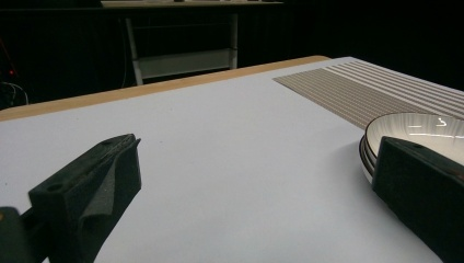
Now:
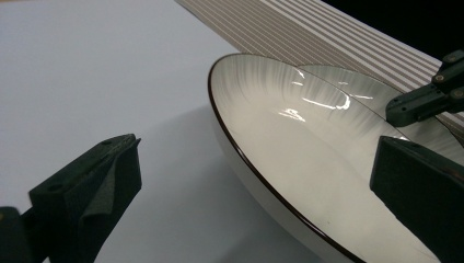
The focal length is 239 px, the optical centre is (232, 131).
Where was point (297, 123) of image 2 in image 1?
hidden
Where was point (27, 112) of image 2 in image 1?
[198, 151]
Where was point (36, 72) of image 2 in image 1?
[196, 128]
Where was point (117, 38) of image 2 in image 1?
[239, 106]
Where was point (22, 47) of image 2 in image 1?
[184, 113]
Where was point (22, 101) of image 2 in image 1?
[194, 145]
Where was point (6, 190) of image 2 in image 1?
[200, 195]
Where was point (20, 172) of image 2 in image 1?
[205, 186]
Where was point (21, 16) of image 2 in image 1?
[179, 95]
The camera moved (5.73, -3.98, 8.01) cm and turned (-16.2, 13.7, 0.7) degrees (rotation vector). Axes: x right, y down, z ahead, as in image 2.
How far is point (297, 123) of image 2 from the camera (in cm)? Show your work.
In image 1: hidden, so can't triangulate
Estimated depth ~ 22.6 cm
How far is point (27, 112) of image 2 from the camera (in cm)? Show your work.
In image 1: (198, 151)
Lens distortion: small
Without the rotation = (198, 151) rotated by (16.2, -13.7, -0.7) degrees = (135, 82)
Parallax in x = 135 - 27 = 108 px
Pixels from centre = 135 - 232 = -97 px
Depth = (focal length * move right - pixels from centre * move ahead) / parallax = (239 * 5.73 - (-97) * 8.01) / 108 = (1369.47 - (-776.97)) / 108 = 2146.44 / 108 = 19.9 cm
